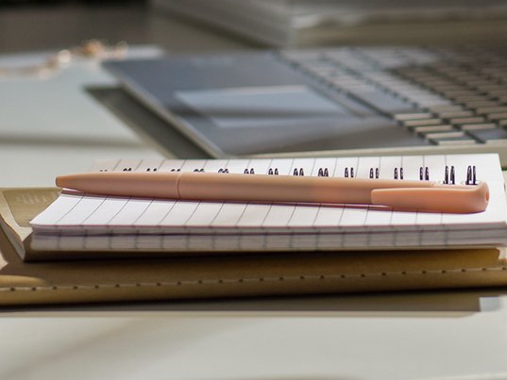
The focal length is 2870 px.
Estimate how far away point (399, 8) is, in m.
1.352
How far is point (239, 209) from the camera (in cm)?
90.9
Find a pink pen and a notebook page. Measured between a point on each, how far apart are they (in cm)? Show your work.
Pink pen: pixel (278, 188), depth ≈ 92.2 cm
Notebook page: pixel (274, 216), depth ≈ 90.4 cm
Difference across the image ≈ 0.7 cm
Depth difference = 92.2 − 90.4 = 1.8 cm
Distance = √(difference across the image² + depth difference²) = √(0.7² + 1.8²) = 1.9 cm
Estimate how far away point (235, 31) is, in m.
1.383
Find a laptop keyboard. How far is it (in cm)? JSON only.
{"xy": [477, 99], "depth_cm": 113.4}
